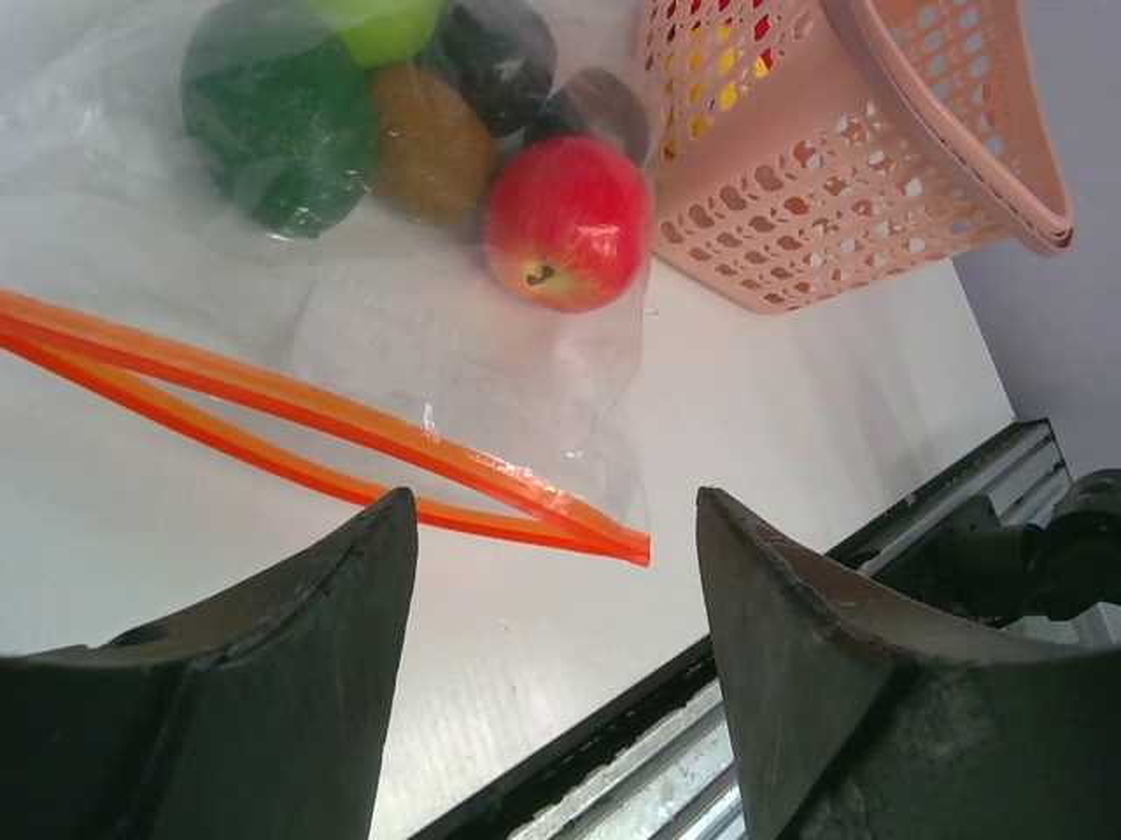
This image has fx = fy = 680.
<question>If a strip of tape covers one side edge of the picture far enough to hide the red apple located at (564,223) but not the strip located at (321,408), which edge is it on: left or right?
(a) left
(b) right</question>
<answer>b</answer>
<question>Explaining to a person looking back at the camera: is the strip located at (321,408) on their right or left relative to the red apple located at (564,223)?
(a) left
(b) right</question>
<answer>b</answer>
